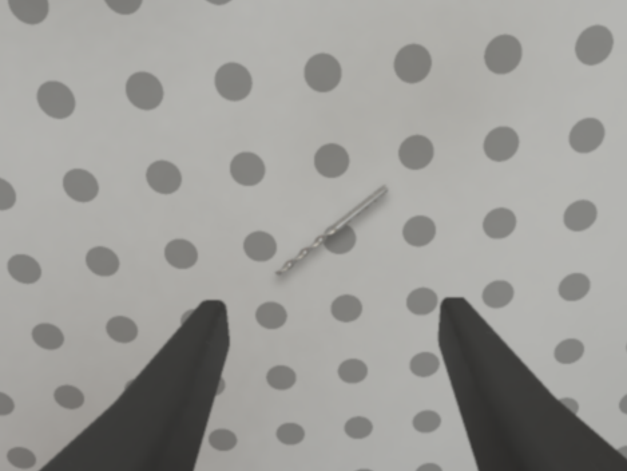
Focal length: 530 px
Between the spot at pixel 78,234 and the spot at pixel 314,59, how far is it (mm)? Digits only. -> 131
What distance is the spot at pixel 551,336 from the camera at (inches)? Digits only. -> 10.2
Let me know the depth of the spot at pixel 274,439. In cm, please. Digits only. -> 28.5
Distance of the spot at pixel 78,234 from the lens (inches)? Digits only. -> 9.5
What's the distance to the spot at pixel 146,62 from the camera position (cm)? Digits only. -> 21.4
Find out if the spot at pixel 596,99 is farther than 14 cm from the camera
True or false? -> true
